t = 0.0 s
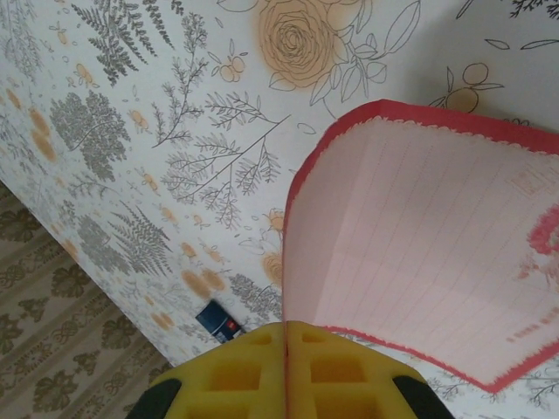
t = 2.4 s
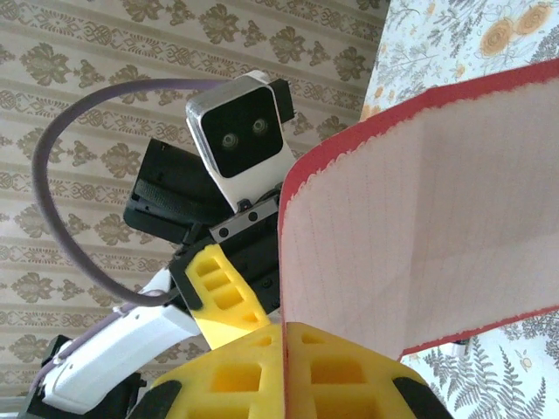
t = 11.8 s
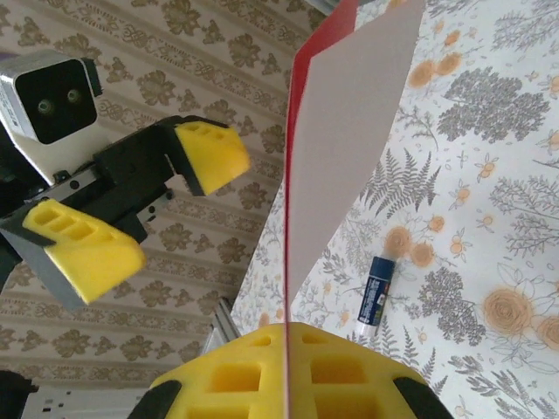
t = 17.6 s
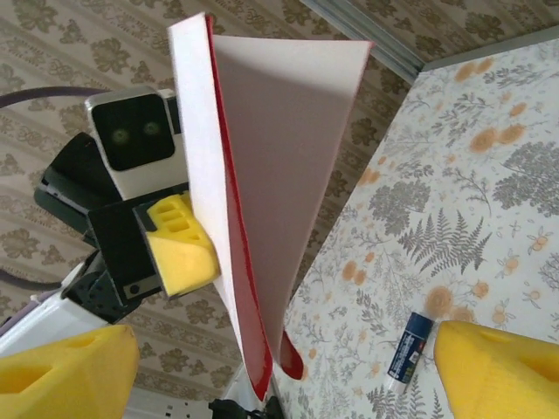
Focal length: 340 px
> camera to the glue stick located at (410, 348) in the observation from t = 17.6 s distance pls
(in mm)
Somewhere near 409 mm.
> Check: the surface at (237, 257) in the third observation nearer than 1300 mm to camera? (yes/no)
Yes
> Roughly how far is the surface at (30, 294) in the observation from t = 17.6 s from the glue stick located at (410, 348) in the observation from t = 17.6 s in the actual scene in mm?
My estimate is 757 mm.
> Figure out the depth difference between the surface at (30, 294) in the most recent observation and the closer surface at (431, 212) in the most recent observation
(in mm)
The surface at (30, 294) in the most recent observation sits 205 mm further back.
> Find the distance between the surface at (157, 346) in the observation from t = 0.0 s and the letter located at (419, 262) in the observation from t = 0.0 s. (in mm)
It comes to 613 mm.
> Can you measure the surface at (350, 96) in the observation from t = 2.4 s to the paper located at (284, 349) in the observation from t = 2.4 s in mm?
Around 724 mm, point to point.
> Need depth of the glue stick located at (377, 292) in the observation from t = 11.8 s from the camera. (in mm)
413 mm from the camera.
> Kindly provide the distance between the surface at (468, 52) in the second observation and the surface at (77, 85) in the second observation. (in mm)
619 mm
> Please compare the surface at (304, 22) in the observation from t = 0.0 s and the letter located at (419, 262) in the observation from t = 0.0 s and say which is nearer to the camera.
Going with the surface at (304, 22) in the observation from t = 0.0 s.
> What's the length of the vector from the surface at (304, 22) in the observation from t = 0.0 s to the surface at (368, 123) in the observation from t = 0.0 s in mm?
roughly 53 mm
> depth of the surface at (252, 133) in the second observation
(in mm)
That's 181 mm.
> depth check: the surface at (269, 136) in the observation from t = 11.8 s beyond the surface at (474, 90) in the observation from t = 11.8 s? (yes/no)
Yes
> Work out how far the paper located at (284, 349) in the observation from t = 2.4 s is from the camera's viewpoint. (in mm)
Maybe 73 mm.
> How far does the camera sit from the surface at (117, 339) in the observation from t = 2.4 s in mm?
Looks like 320 mm.
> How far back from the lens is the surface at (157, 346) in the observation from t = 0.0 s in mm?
650 mm, roughly.
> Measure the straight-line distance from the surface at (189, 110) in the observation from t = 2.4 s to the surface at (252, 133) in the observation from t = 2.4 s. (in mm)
Close to 34 mm.
